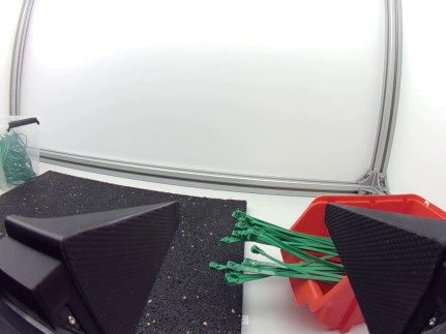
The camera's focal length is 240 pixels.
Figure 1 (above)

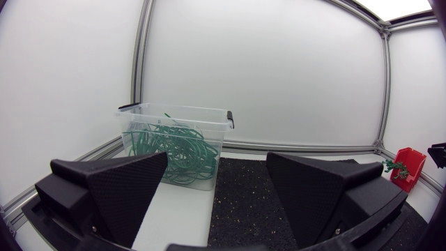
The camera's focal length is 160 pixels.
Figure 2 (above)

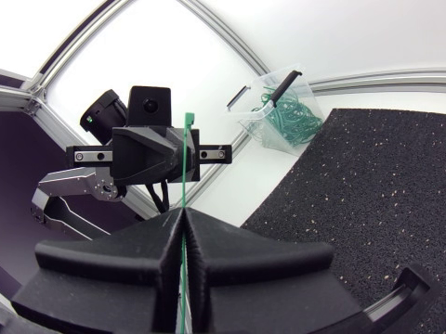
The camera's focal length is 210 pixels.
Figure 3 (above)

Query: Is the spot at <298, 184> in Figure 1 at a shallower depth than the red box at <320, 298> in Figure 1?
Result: No.
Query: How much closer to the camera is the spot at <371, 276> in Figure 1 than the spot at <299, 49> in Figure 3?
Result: 52.0 centimeters.
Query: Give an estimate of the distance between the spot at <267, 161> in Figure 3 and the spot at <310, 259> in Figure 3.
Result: 61.1 centimeters.
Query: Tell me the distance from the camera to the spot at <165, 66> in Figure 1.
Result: 58.6 centimeters.
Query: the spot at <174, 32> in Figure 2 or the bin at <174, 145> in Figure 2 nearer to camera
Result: The bin at <174, 145> in Figure 2.
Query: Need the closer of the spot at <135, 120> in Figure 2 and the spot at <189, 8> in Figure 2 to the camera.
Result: The spot at <135, 120> in Figure 2.
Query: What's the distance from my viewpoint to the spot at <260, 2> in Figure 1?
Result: 50.1 centimeters.
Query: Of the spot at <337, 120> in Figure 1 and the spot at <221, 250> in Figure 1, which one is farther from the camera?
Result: The spot at <337, 120> in Figure 1.
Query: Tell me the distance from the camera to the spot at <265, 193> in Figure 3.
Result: 54.4 centimeters.
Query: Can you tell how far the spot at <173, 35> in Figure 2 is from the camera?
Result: 58.6 centimeters.
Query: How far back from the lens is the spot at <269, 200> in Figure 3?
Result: 48.9 centimeters.
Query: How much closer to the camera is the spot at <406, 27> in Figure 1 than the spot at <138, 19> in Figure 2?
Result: 13.7 centimeters.
